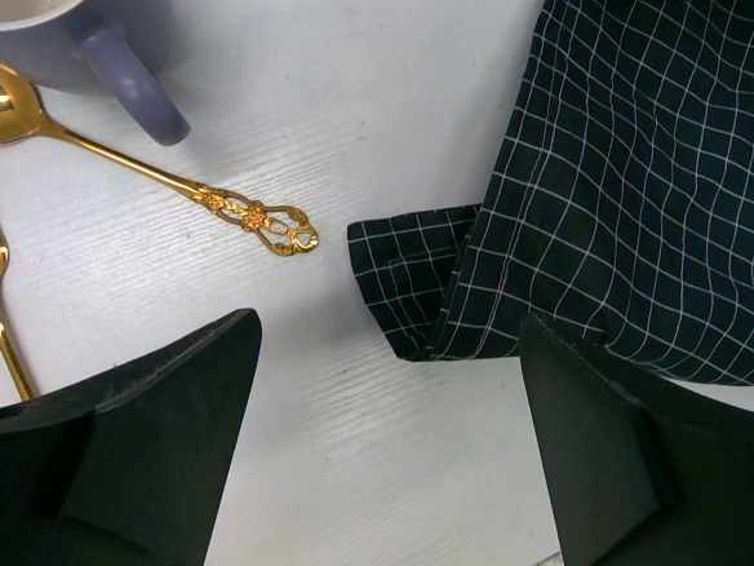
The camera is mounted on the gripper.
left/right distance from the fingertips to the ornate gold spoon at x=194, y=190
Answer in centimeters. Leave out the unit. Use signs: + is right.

-10.0

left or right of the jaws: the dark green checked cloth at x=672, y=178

right

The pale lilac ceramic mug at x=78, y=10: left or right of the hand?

left

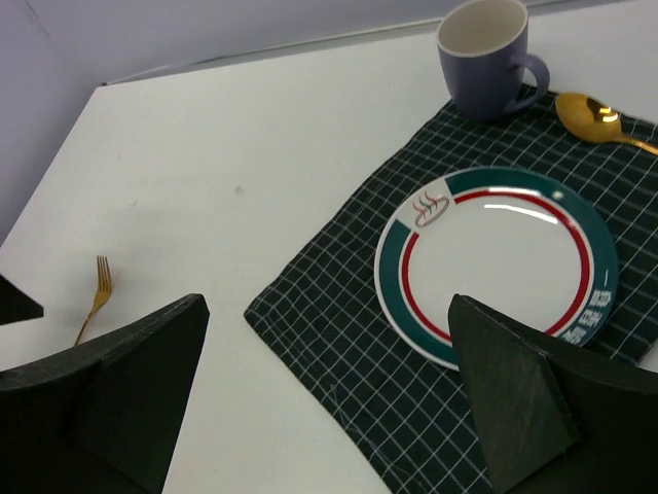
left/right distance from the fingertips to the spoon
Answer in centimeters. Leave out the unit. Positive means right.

+25.3

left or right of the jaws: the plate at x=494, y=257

right

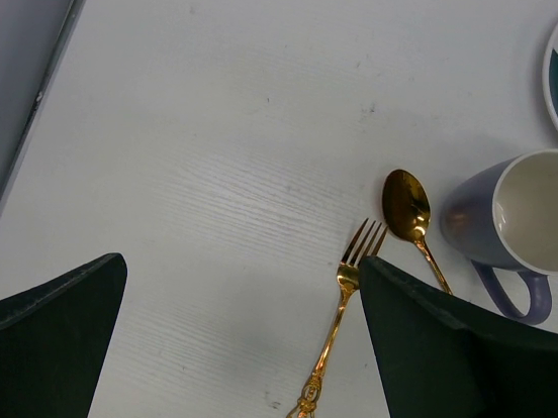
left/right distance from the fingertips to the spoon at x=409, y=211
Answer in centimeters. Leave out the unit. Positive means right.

+13.2

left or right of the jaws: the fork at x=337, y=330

right

